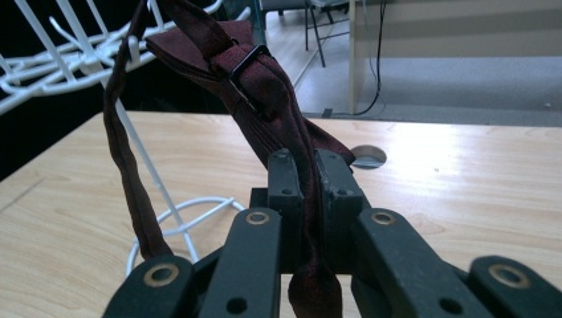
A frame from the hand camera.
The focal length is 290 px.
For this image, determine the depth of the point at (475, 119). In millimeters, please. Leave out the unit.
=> 1420
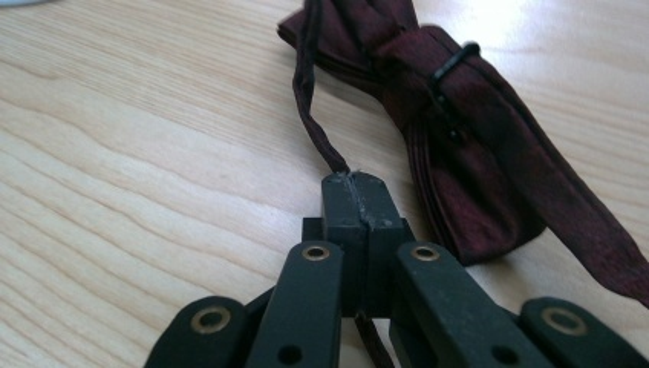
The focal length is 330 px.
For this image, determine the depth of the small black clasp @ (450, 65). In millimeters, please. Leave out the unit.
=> 91
